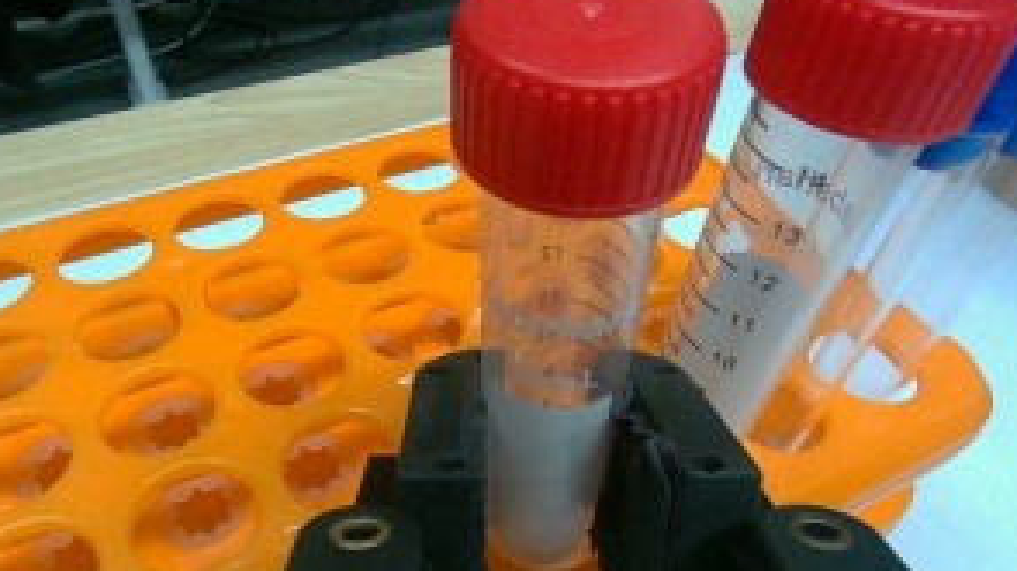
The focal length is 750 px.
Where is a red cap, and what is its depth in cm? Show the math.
Location: (589, 53)
Endpoints: (454, 96), (714, 96)
Size in the image = 714 − 454 = 260 px
Real size ≈ 1.7 cm
Distance = focal length × real size ÷ size in the image = 750 × 1.7 ÷ 260 = 4.9 cm
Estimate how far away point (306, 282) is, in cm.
14.2
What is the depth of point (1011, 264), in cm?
23.2
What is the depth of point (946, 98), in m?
0.061
